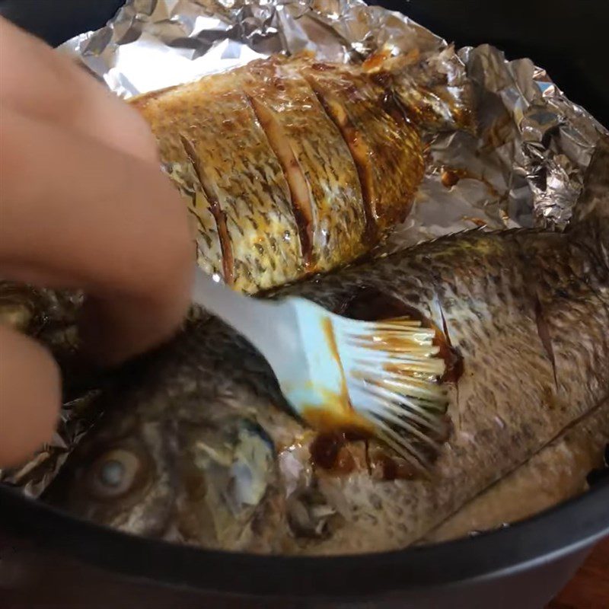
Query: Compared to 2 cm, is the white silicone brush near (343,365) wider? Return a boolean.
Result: True
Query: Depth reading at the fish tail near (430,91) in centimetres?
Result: 44.5
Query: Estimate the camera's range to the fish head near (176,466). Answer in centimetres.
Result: 28.0
